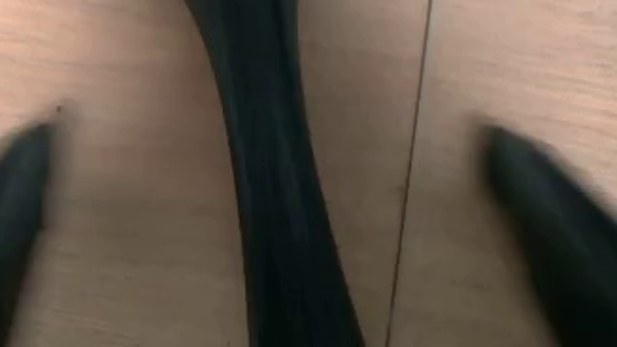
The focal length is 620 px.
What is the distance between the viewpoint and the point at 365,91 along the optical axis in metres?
0.146

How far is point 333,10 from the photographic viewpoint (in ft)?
0.500

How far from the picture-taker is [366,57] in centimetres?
14.8

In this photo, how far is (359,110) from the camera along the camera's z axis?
14.4cm

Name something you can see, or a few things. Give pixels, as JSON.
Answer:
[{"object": "black handle", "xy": [259, 27]}]
